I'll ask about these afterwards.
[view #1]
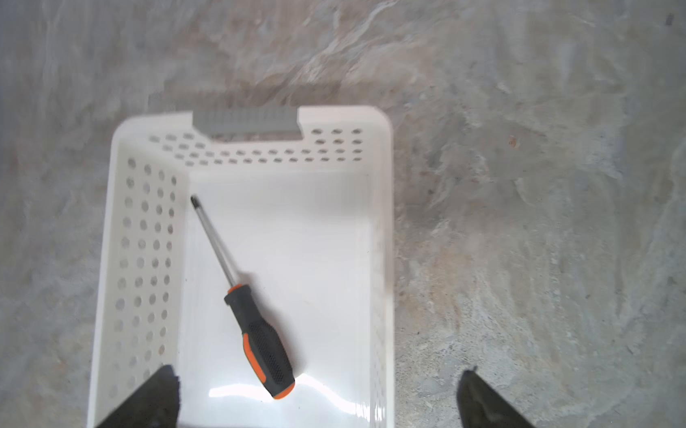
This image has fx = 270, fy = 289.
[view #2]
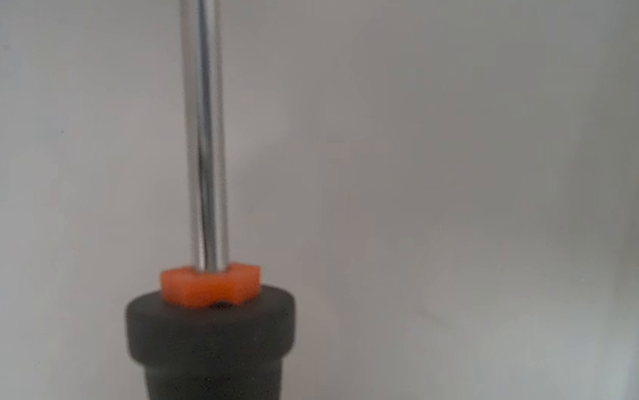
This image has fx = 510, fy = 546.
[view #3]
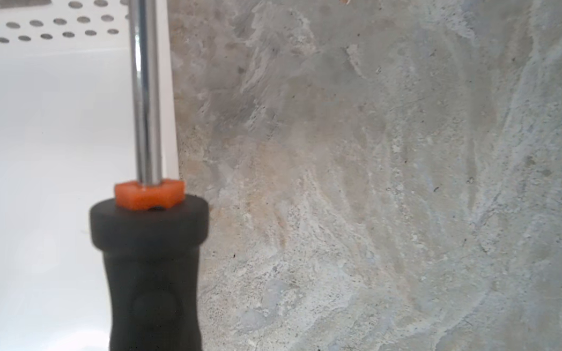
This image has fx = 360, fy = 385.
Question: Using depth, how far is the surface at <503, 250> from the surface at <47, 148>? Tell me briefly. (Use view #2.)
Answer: I'd say 0.101m.

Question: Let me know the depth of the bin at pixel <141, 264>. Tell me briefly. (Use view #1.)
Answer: The camera is 0.222m from the bin at pixel <141, 264>.

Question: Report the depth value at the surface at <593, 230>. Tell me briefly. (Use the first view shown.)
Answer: About 0.253m.

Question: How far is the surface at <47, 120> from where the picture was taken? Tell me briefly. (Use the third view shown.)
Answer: Estimated at 0.223m.

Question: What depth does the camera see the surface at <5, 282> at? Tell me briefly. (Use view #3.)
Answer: The surface at <5, 282> sits about 0.215m away.

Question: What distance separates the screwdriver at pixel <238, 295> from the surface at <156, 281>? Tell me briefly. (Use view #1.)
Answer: 0.074m

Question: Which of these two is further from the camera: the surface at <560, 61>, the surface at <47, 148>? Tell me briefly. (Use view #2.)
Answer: The surface at <560, 61> is deeper.

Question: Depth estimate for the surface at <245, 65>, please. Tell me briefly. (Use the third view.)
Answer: I'd estimate 0.258m.

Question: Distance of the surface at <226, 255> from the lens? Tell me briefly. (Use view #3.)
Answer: 0.254m from the camera.

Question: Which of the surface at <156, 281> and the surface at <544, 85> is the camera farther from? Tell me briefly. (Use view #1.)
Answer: The surface at <544, 85>, by depth.

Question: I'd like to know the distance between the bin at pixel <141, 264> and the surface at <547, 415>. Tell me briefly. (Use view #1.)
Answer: That's roughly 0.365m.

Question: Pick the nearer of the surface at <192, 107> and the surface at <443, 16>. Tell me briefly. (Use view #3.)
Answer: The surface at <192, 107> is the nearer one.

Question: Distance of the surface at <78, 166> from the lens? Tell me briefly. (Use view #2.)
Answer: Its depth is about 0.100m.

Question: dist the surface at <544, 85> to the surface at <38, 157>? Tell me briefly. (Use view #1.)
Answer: Straight line: 0.554m.

